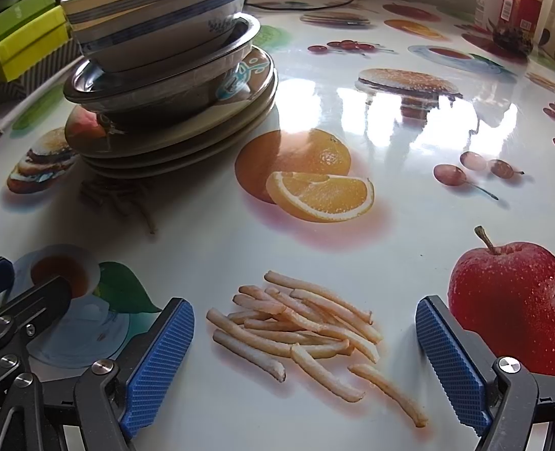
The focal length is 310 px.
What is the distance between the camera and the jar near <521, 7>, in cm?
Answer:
23.7 centimeters
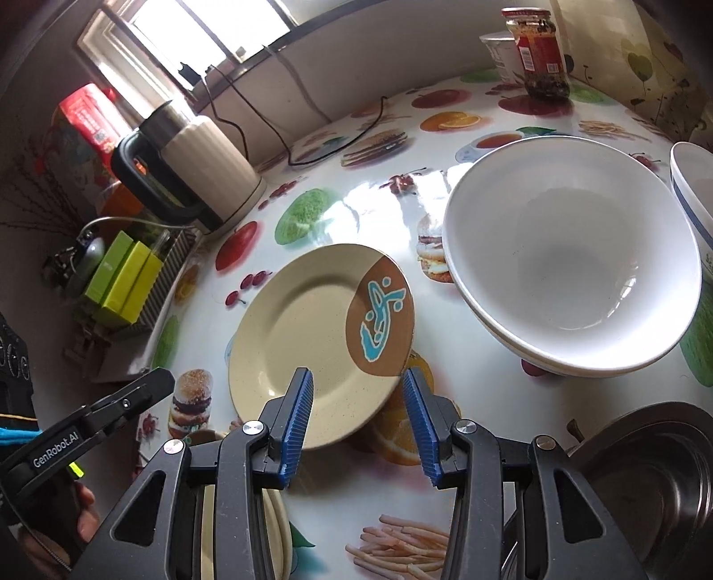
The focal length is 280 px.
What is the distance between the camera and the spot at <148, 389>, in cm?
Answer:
11.8 centimeters
